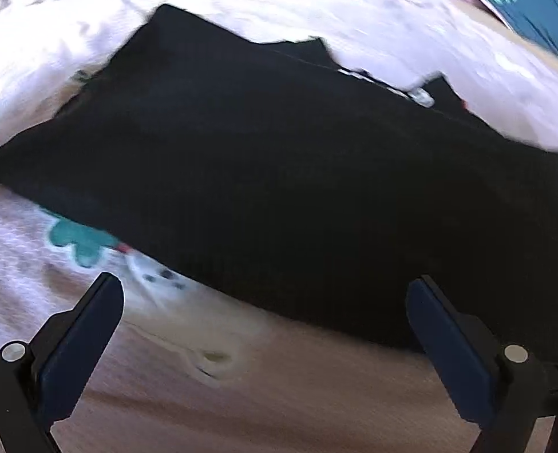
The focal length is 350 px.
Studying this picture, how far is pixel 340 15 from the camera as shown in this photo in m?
0.396

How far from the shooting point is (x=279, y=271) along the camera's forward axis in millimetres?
163

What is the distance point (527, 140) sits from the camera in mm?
307

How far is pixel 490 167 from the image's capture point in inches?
9.39

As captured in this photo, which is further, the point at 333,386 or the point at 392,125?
the point at 392,125

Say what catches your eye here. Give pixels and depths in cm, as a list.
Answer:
- folded black garment [314, 189]: 19.8 cm
- bed [268, 434]: 12.0 cm

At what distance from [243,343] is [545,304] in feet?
0.588

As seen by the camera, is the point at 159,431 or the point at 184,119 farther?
the point at 184,119

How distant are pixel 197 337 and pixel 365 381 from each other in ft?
0.248

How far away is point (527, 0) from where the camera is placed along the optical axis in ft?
2.047

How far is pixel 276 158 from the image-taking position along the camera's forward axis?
20.9 cm

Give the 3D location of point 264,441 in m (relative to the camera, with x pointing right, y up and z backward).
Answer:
(-0.005, -0.084, -0.118)

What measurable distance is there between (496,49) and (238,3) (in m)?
0.418

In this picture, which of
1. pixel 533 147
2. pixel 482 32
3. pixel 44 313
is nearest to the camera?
pixel 44 313

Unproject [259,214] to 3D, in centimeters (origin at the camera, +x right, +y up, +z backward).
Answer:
(-1.0, 0.6, -18.1)

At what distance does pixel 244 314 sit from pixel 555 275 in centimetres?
20.3

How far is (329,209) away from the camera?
19.0cm

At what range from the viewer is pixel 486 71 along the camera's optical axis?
0.389 m
